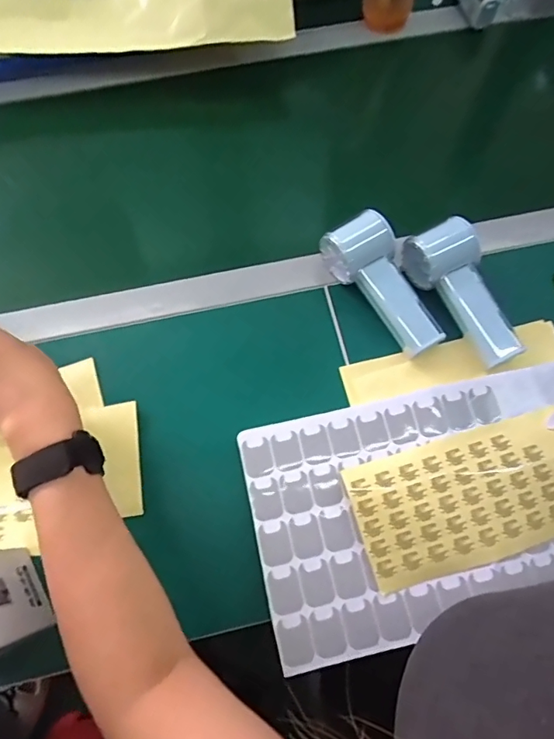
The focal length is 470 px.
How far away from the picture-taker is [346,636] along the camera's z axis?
0.377 metres

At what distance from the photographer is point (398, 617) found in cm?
38.0

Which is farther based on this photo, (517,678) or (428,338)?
(428,338)

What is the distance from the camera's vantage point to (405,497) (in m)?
0.396

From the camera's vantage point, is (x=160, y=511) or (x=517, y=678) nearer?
(x=517, y=678)

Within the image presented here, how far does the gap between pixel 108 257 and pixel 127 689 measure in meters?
1.192

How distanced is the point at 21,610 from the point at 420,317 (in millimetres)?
422

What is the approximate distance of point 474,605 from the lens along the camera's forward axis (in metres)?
0.326

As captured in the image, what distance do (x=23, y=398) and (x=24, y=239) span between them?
1037 mm

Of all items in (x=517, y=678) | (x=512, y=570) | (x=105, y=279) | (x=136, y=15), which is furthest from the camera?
(x=105, y=279)

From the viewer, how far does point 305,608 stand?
0.382 m

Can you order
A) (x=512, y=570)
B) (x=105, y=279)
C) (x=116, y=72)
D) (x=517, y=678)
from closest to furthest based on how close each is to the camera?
(x=517, y=678) < (x=512, y=570) < (x=116, y=72) < (x=105, y=279)

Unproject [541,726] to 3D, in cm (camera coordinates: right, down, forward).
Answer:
(11.8, 16.0, 21.0)

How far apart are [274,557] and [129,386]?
21.0cm

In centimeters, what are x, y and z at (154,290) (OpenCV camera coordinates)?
(-13.2, -8.5, 50.6)

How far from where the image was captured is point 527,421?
16.84 inches

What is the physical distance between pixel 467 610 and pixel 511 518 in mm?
105

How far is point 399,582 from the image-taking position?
386 millimetres

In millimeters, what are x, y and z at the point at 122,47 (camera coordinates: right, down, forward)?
(-180, -374, 546)

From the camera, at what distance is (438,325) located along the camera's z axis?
46.7cm

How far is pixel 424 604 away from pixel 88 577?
261mm

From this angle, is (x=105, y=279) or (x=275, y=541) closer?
(x=275, y=541)

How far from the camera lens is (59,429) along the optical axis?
343 millimetres
